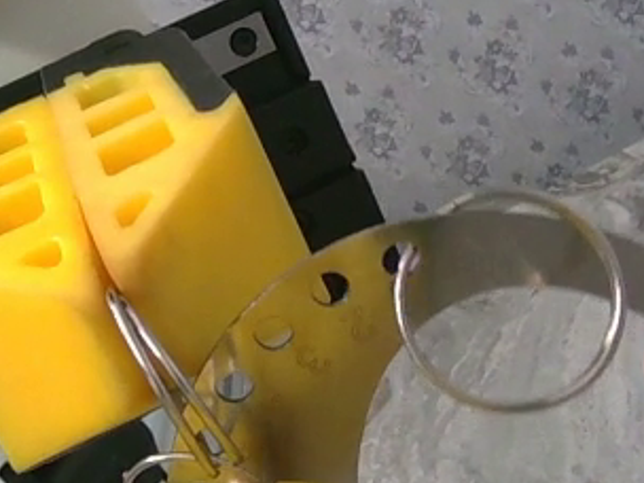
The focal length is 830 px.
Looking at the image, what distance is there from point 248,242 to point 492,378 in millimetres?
466

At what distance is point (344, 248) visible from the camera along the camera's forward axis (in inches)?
4.01

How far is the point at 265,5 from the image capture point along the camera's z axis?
0.570ft

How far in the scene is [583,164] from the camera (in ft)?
2.475

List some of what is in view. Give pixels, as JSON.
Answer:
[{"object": "keyring", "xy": [509, 303]}]

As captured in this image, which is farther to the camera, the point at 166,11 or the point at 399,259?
the point at 166,11

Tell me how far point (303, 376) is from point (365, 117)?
632 millimetres

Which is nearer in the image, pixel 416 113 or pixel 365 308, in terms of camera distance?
pixel 365 308

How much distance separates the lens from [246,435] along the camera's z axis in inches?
3.97

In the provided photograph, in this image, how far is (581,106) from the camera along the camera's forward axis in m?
0.731

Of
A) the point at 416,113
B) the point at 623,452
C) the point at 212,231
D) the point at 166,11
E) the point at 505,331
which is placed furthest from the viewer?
the point at 416,113

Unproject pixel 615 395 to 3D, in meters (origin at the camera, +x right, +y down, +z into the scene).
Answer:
(0.165, 0.087, 0.482)

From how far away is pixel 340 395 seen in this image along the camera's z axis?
4.13 inches

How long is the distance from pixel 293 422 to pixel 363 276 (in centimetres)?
2.0

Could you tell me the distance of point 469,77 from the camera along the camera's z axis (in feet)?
2.338

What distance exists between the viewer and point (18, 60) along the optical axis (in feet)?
0.528

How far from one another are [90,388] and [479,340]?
20.12 inches

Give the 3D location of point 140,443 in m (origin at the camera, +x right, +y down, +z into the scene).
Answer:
(-0.104, 0.116, 0.472)
